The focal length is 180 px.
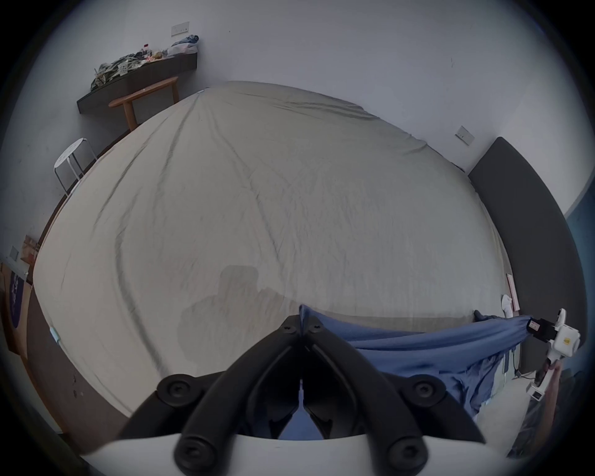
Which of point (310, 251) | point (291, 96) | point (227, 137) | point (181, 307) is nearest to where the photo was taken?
point (181, 307)

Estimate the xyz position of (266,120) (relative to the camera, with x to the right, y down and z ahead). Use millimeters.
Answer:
(-113, -430, 543)

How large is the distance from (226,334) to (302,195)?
0.980 feet

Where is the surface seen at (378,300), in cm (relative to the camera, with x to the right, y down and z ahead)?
(14.6, 11.2, 28.4)

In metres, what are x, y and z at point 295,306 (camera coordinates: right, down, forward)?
(-0.003, 0.102, 0.254)

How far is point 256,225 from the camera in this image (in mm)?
312

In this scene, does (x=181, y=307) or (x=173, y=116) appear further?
(x=173, y=116)

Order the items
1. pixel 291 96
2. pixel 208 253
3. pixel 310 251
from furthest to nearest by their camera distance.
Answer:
pixel 291 96 → pixel 310 251 → pixel 208 253

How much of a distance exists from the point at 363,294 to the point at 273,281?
6.10 inches

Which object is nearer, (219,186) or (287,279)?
(287,279)

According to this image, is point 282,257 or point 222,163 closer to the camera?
point 282,257

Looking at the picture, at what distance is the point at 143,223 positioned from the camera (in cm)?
25.7

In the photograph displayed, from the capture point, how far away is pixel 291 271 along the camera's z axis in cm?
28.1

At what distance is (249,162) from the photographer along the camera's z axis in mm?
398

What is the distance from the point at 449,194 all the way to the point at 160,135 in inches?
47.12

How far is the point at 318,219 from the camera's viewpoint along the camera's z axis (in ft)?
1.140

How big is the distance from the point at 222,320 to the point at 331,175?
0.402 m

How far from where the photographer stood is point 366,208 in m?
0.399

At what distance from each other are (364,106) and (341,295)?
122.2 centimetres

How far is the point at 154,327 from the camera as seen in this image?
0.183m

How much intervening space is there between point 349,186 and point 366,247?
177 mm

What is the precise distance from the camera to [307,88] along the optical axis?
89.1 centimetres

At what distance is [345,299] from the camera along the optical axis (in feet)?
0.899
